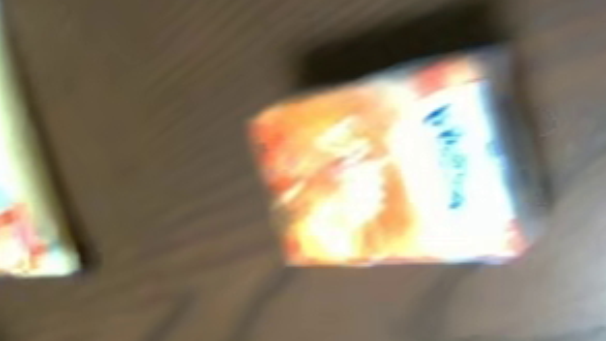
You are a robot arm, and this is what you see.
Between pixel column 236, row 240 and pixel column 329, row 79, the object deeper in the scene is pixel column 236, row 240.
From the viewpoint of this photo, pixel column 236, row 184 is 25.7 centimetres away.
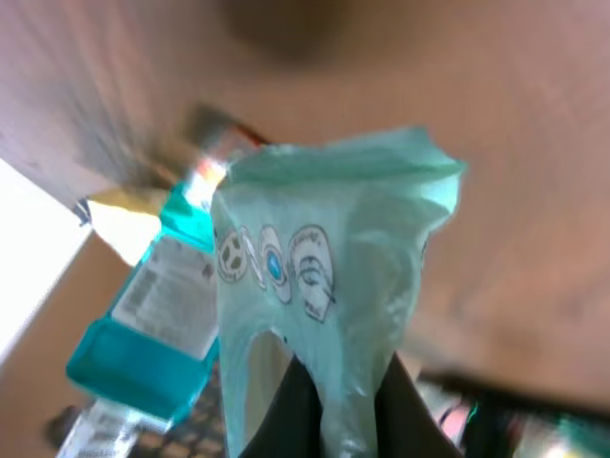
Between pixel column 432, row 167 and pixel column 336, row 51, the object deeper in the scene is pixel column 336, row 51.
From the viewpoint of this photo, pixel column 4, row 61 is 23.6 centimetres away.
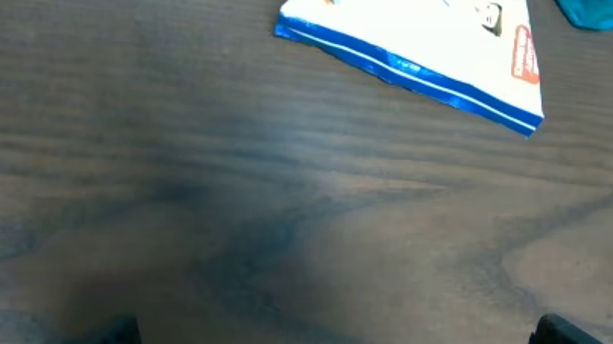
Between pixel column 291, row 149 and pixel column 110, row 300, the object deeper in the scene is pixel column 291, row 149.
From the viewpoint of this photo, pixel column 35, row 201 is 18.2 centimetres away.
